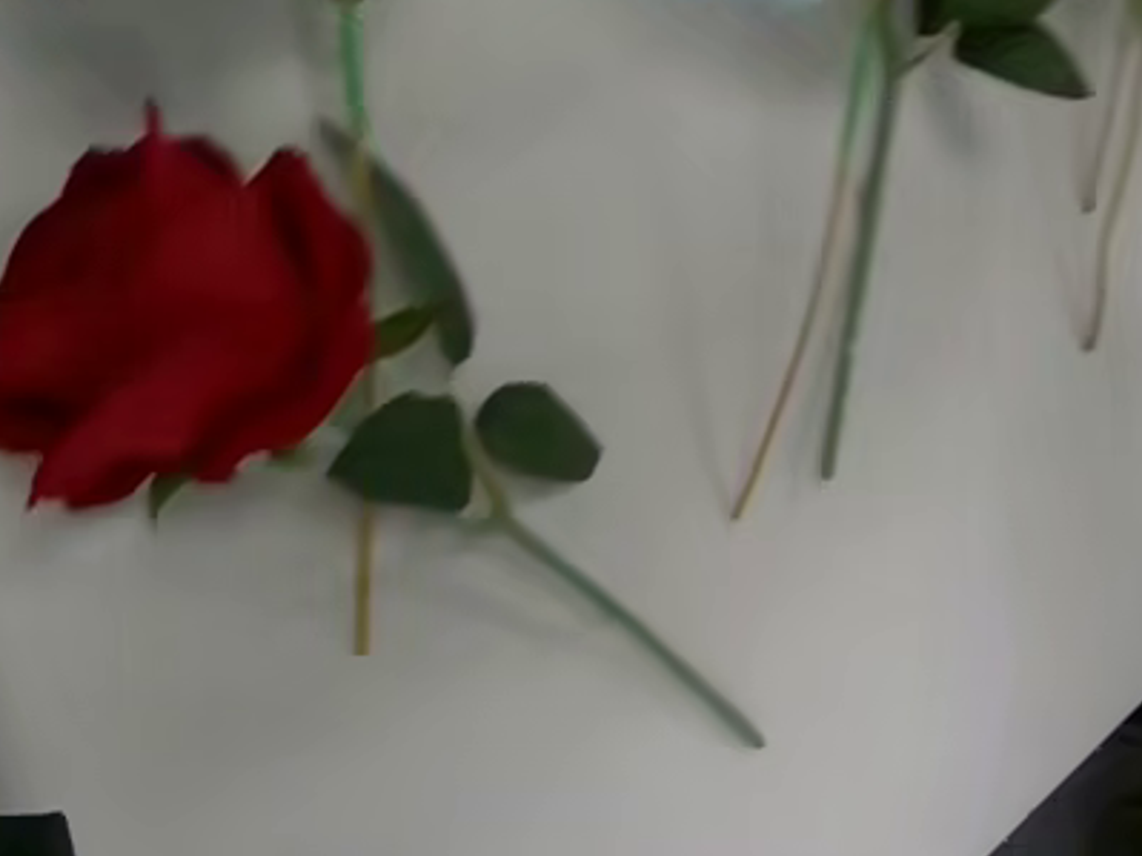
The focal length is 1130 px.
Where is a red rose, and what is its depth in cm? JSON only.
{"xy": [155, 304], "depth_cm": 21.2}
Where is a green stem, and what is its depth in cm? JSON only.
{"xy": [891, 90], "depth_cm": 45.3}
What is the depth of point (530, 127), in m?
0.343
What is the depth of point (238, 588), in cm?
28.9
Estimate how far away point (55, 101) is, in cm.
25.9
